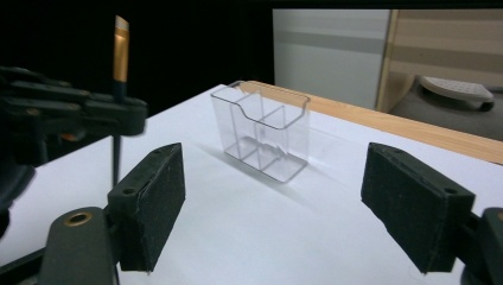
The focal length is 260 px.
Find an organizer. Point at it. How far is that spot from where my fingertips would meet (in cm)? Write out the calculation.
Where the fingertips would meet: pixel (271, 157), depth ≈ 11.2 cm
Organizer: pixel (265, 127), depth ≈ 30.8 cm
Forward = object depth − fingertip depth = 30.8 − 11.2 = 19.6 cm
Right of the fingertips ≈ 0.8 cm
Down from the fingertips ≈ -2.4 cm
Straight-line distance = √(forward² + right² + down²) = √(19.6² + 0.8² + (-2.4)²) = 19.8 cm
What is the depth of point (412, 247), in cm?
7.7
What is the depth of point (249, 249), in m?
0.266
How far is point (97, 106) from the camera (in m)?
0.179
